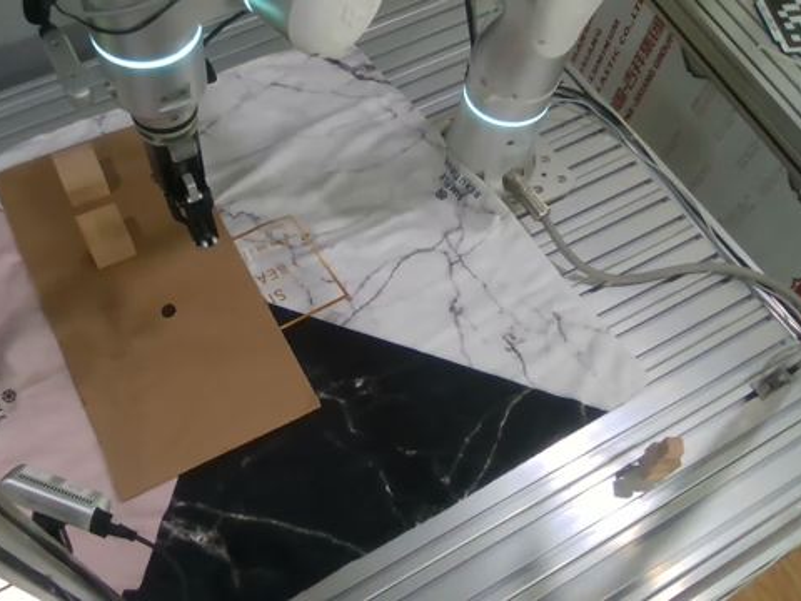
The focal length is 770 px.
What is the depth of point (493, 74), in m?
1.021
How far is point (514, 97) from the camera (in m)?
1.034
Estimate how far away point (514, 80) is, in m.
1.010
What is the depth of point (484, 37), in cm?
101.7
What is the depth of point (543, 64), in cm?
98.1
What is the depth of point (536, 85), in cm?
101.6
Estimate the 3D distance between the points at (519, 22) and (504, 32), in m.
0.034
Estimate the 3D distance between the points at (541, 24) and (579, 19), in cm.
5.6
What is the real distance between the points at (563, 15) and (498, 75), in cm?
13.2
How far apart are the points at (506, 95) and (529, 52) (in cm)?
8.0
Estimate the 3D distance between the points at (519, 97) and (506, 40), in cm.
8.8
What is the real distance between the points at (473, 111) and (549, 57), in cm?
14.6
